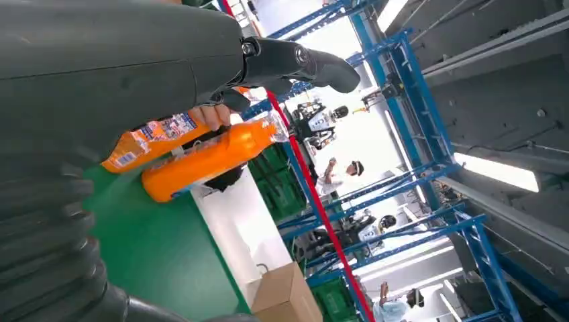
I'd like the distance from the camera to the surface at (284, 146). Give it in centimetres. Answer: 244.3
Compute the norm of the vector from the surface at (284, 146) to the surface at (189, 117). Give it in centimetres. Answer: 196.1
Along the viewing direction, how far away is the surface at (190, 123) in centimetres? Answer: 49.1
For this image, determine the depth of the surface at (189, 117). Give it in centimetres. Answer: 48.7
